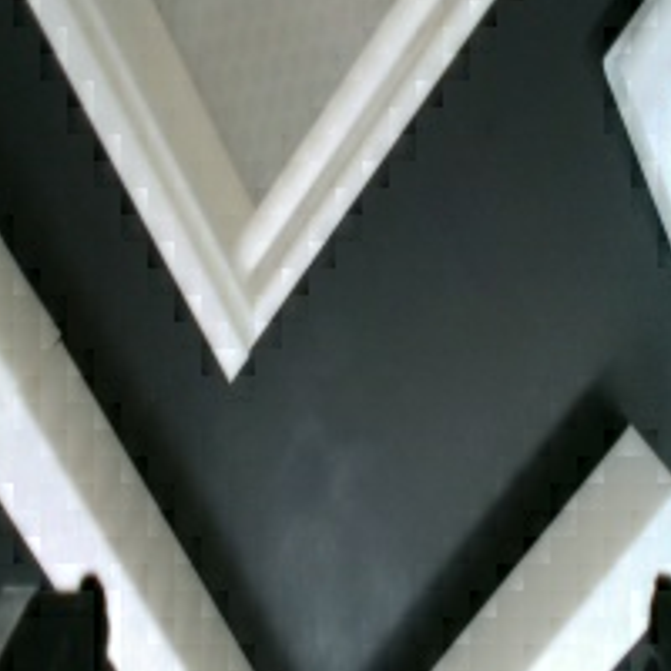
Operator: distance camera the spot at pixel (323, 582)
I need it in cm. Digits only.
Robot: 20.8
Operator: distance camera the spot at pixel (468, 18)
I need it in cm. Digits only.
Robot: 12.2
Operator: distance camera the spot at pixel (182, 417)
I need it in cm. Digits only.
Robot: 19.5
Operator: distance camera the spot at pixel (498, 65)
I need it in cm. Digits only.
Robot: 17.9
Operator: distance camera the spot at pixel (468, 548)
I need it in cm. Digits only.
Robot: 20.8
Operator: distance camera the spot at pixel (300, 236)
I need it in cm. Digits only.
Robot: 12.9
